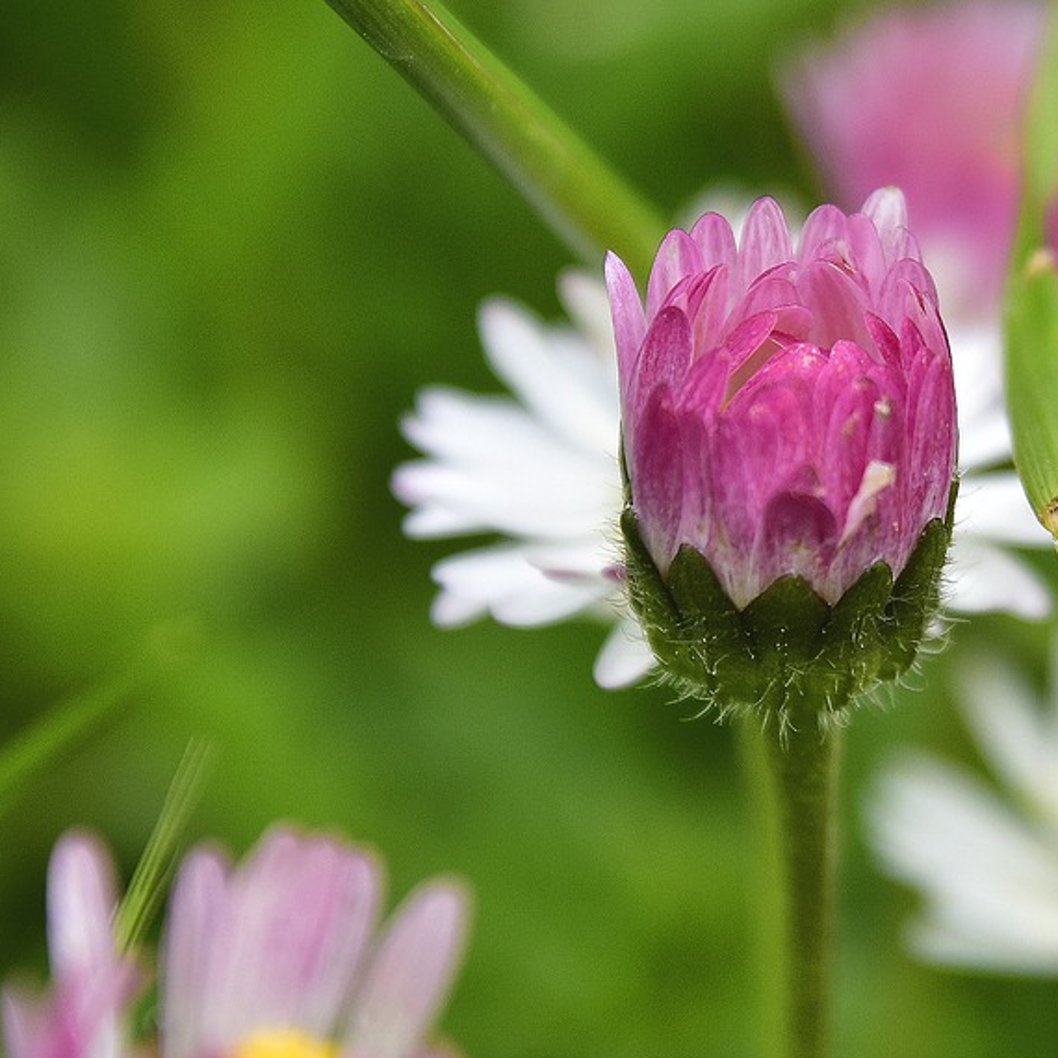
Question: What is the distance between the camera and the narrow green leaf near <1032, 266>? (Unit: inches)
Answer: about 3.6 inches

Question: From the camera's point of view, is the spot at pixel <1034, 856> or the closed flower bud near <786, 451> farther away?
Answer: the spot at pixel <1034, 856>

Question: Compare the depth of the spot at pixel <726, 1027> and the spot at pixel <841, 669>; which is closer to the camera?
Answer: the spot at pixel <841, 669>

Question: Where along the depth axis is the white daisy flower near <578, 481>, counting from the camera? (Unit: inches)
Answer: about 4.0 inches

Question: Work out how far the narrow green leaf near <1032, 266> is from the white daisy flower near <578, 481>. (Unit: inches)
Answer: about 0.6 inches

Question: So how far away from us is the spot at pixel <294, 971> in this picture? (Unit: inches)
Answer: about 3.9 inches

